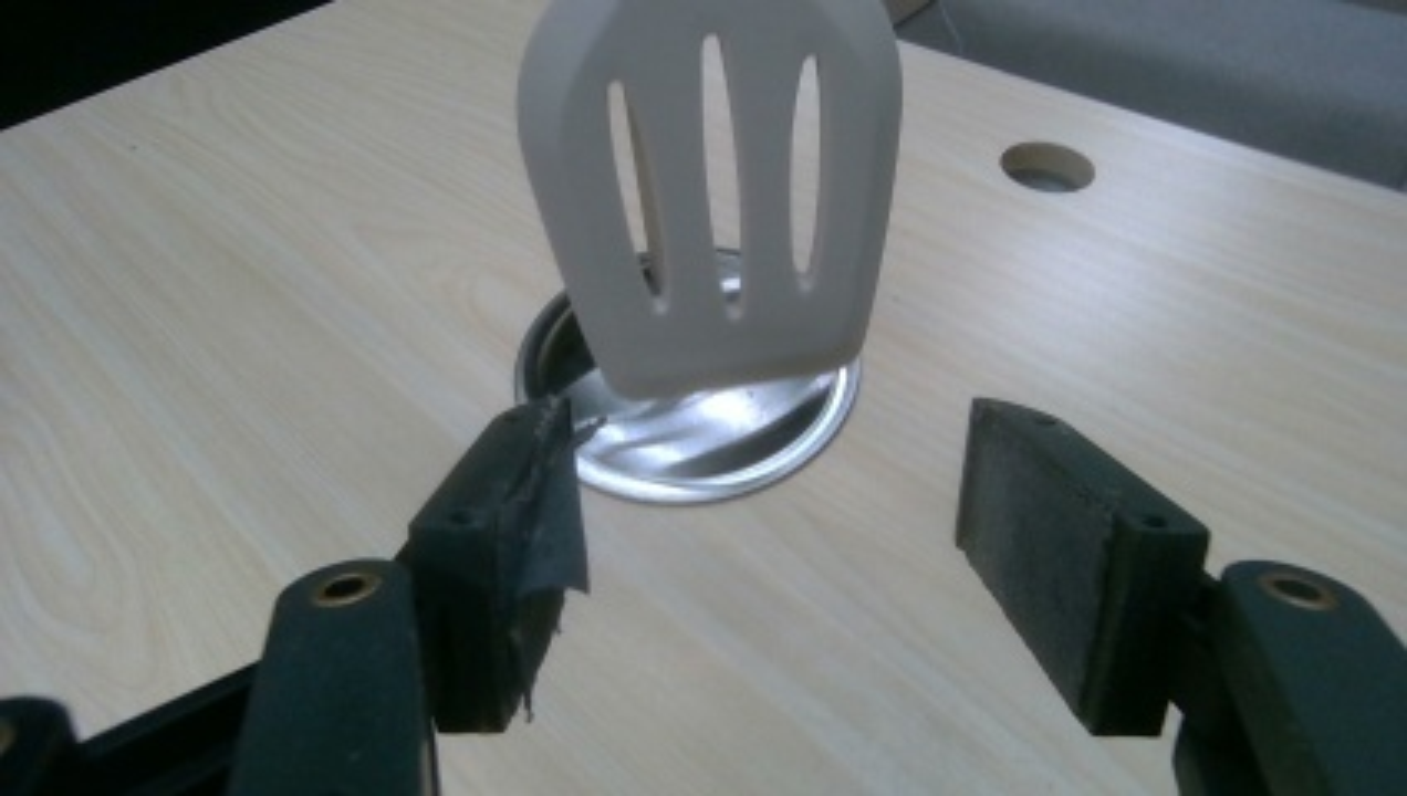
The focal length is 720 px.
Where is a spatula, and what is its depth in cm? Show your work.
Position in the image: (681, 333)
Edge pixels: (539, 199), (887, 199)
Size in the image = 887 - 539 = 348 px
Physical size ~ 7.2 cm
Distance from the camera = focal length * physical size / size in the image = 720 * 7.2 / 348 = 14.9 cm
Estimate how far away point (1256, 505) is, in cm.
26.1
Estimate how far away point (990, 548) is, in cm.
9.5
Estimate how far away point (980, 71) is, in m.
0.47
